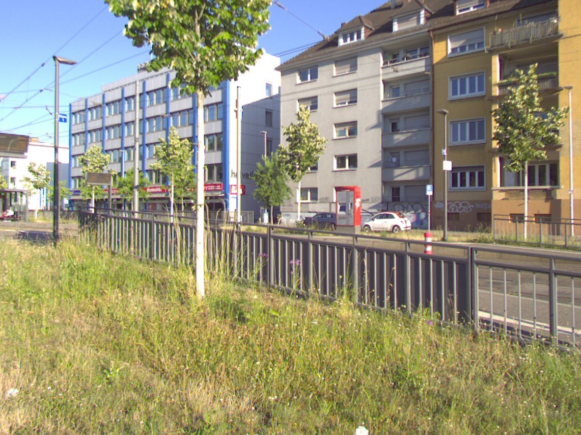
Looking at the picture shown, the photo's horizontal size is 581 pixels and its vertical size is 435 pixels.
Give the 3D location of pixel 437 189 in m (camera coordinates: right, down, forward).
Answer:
(11.10, -2.12, 37.75)

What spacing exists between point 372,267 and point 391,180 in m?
35.3

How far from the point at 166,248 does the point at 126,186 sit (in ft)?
164

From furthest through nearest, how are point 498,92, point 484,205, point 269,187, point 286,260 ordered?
point 269,187 → point 484,205 → point 498,92 → point 286,260

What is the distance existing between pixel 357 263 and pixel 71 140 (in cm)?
7872

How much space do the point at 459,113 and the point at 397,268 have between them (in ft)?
111

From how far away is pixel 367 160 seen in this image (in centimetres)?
4142

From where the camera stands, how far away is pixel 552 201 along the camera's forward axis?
30.5m

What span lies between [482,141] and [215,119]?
28.8 meters

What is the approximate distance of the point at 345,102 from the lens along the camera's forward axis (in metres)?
43.0

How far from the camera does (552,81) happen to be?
30.6m

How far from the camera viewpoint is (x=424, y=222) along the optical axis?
126 ft

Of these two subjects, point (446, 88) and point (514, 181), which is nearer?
point (514, 181)

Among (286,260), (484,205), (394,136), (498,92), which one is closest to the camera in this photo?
(286,260)

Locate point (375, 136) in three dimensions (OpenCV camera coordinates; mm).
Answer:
(7030, -6550, 40841)

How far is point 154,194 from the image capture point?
198 ft

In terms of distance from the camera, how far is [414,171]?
38.9 metres

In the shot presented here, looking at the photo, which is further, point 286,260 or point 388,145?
point 388,145

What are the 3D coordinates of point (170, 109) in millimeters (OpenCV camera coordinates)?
(-14698, -12807, 58572)

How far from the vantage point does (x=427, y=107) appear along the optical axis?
38.2 metres

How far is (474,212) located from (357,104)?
1314 centimetres

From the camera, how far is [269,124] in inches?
2279

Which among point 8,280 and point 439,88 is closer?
point 8,280
